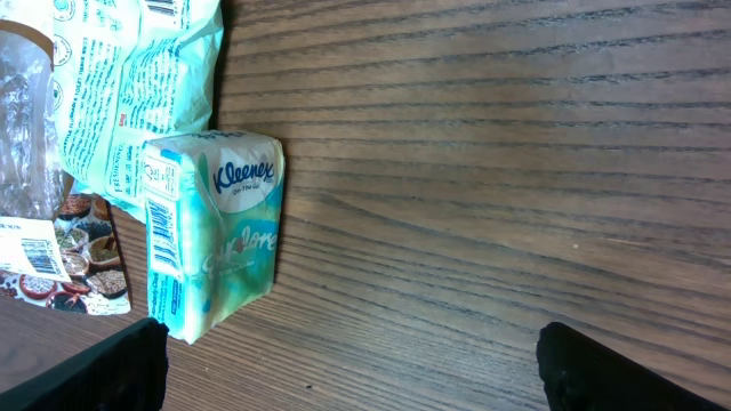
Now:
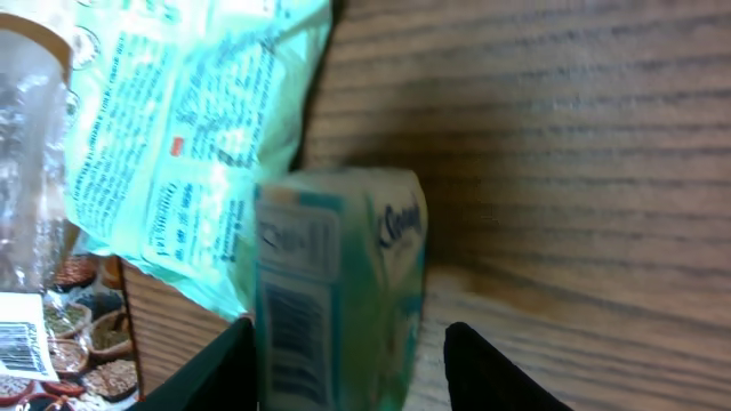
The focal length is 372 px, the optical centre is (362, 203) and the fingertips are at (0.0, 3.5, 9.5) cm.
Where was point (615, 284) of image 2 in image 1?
[417, 214]
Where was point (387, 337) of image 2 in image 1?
[233, 240]
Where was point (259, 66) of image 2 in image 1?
[169, 65]
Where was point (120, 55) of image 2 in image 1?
[85, 54]
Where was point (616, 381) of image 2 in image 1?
[421, 280]
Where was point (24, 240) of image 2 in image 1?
[37, 183]
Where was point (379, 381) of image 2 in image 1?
[215, 262]
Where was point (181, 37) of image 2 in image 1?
[123, 41]
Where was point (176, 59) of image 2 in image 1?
[121, 58]
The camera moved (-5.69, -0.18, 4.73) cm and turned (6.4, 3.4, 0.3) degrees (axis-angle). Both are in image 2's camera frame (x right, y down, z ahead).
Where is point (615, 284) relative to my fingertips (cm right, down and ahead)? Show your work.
Same point in image 1: (417, 214)
Lens distortion: small
With the camera's turn undone = (417, 214) rotated by (-6.4, -3.4, -0.3) degrees = (395, 255)
Disparity in x = 395 − 615 = -220 px
Pixels from centre = 395 − 362 = 33 px
Depth = (focal length × move right − pixels from centre × move ahead) ÷ disparity = (372 × (-5.69) − 33 × 4.73) ÷ (-220) = (-2116.68 − 156.09) ÷ (-220) = -2272.77 ÷ (-220) = 10.3 cm
Right of the camera = (x − centre x) × depth ÷ focal length = (615 − 362) × 10.3 ÷ 372 = 7.0 cm
Down from the camera = (y − centre y) × depth ÷ focal length = (284 − 203) × 10.3 ÷ 372 = 2.2 cm
From the fingertips = (right, down, depth) − fingertips = (7.0, 2.2, 10.3) − (0.0, 3.5, 9.5) = (7.0, -1.3, 0.8) cm
Would the fingertips close on that exact spot? no
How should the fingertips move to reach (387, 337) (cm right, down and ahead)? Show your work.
Same point in image 1: (233, 240)
Lens distortion: small
With the camera's turn undone = (233, 240) rotated by (-6.4, -3.4, -0.3) degrees = (205, 285)
Disparity in x = 205 − 387 = -182 px
Pixels from centre = 205 − 362 = -157 px
Depth = (focal length × move right − pixels from centre × move ahead) ÷ disparity = (372 × (-5.69) − (-157) × 4.73) ÷ (-182) = (-2116.68 − (-742.61)) ÷ (-182) = -1374.07 ÷ (-182) = 7.5 cm
Right of the camera = (x − centre x) × depth ÷ focal length = (387 − 362) × 7.5 ÷ 372 = 0.5 cm
Down from the camera = (y − centre y) × depth ÷ focal length = (337 − 203) × 7.5 ÷ 372 = 2.7 cm
From the fingertips = (right, down, depth) − fingertips = (0.5, 2.7, 7.5) − (0.0, 3.5, 9.5) = (0.5, -0.8, -2.0) cm
Would the fingertips close on that exact spot? maybe
